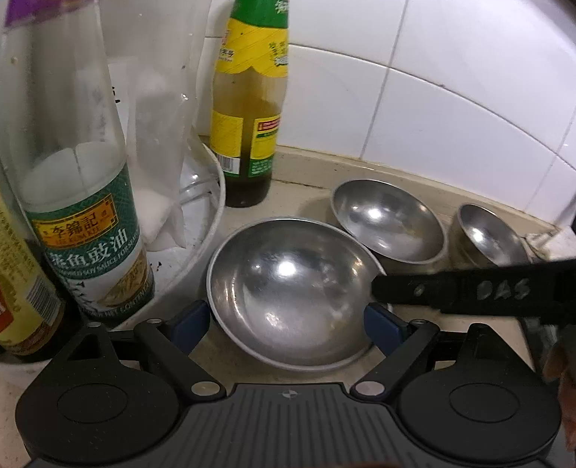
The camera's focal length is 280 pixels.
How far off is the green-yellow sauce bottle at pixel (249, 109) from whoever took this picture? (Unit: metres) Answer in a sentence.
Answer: That's 0.218 m.
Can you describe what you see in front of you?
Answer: Several shiny metal bowls sit on a light surface by a white tiled wall, with the nearest one tilted up near my black gripper. Bottles, including one with a green and yellow top, stand to the left beside a clear container with a green label.
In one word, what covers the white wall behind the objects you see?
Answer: Tiles
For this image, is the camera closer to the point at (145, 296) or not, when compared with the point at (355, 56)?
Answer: yes
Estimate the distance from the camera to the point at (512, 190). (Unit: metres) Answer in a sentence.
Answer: The camera is 0.335 m from the point at (512, 190).
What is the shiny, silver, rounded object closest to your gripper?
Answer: It is a metal bowl.
